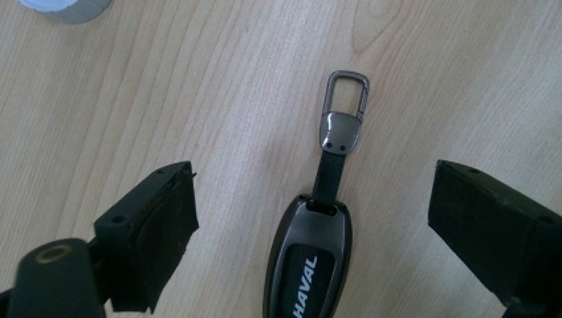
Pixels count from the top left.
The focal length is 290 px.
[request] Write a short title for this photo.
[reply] Between the Gripper's Jaws
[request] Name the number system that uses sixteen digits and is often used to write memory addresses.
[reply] Hexadecimal
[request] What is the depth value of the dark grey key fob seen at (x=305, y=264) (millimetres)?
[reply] 147 millimeters
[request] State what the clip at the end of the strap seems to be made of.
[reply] Metal
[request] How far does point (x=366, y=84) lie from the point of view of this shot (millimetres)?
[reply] 145 millimeters
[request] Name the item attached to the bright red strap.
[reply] The strap is black; it holds a key fob.
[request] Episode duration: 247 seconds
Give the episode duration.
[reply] 247 seconds
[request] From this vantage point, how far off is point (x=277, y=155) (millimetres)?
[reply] 160 millimeters
